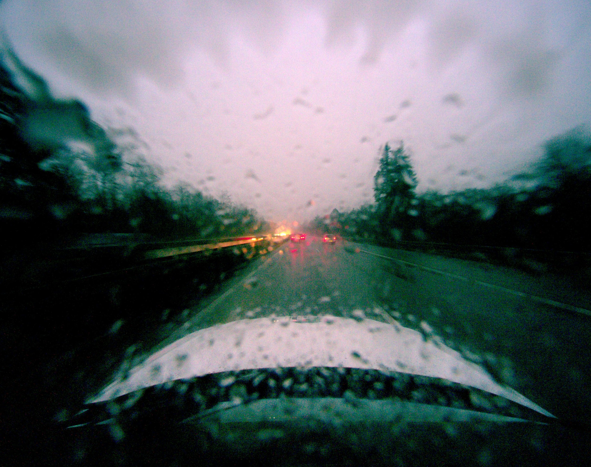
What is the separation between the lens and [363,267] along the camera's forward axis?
9717 millimetres

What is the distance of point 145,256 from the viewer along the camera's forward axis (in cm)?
607

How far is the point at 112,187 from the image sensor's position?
3795 centimetres

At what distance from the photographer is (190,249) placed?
8.77m

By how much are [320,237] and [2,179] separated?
3635cm

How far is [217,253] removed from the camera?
10011mm

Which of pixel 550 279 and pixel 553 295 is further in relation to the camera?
pixel 550 279

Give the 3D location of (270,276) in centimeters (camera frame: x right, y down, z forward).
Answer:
(-106, 162, 815)

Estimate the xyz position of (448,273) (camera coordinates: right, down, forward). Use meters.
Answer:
(5.47, 1.48, 8.13)

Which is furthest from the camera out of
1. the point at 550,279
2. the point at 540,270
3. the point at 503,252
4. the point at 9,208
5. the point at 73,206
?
the point at 73,206

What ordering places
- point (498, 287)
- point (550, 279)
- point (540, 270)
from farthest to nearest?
point (540, 270), point (550, 279), point (498, 287)

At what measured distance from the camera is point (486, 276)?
7372mm

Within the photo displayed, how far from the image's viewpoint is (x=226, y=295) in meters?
5.65

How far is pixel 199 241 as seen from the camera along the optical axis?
8636 mm

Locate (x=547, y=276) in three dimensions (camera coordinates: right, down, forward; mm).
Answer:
(8080, 1434, 7203)

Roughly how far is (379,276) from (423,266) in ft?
11.6

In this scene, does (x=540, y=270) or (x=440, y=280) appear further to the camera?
(x=540, y=270)

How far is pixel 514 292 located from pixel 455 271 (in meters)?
2.50

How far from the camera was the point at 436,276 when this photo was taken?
756 centimetres

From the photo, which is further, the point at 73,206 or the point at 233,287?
the point at 73,206

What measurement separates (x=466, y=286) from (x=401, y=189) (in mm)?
64085

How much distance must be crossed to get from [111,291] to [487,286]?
10284 millimetres

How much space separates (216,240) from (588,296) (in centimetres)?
1180
